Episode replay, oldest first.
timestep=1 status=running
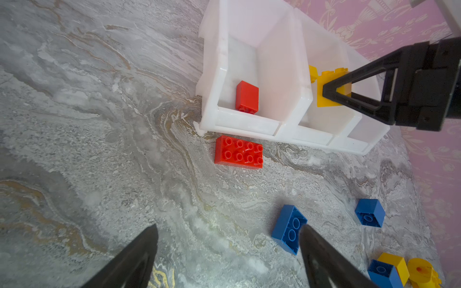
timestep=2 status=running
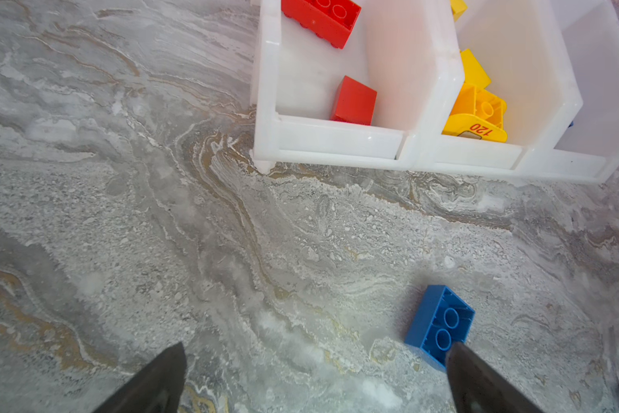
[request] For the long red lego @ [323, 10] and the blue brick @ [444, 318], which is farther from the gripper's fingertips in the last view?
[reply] the long red lego
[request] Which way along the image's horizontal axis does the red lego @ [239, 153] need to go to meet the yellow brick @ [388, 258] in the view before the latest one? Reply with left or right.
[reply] right
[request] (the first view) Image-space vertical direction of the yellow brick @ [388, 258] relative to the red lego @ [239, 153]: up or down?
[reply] down
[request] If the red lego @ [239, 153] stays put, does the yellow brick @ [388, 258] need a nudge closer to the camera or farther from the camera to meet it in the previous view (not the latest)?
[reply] closer
